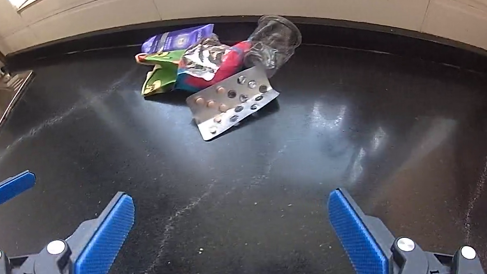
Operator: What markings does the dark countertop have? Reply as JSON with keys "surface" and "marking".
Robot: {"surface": "dark countertop", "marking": "thin pale veins"}
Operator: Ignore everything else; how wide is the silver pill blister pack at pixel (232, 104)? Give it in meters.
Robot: 0.056
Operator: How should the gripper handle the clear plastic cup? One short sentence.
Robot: Grip it lightly so the thin plastic doesn't get crushed.
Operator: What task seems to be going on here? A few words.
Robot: Picking up discarded packaging, probably
